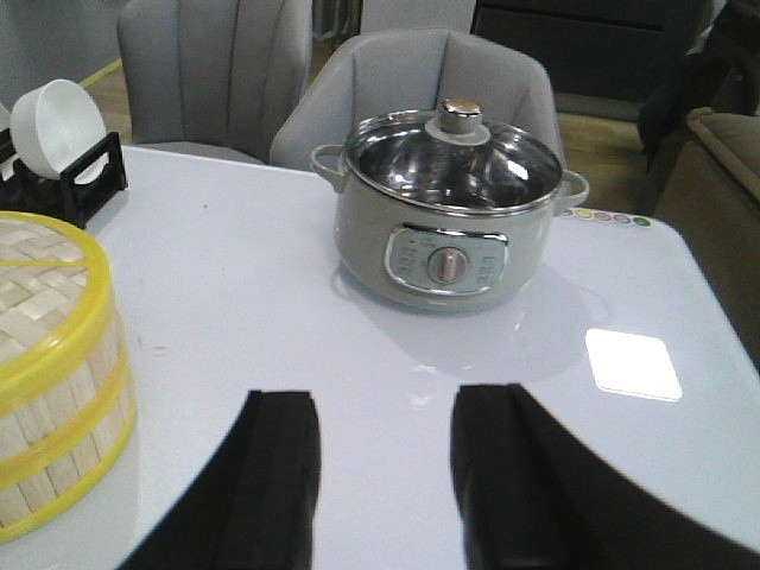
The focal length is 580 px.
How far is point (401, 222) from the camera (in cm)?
56.9
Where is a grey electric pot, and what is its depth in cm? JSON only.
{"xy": [416, 234], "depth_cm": 56.5}
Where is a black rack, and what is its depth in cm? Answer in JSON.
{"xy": [67, 201], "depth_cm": 66.6}
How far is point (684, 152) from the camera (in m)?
1.613
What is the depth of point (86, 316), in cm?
39.3
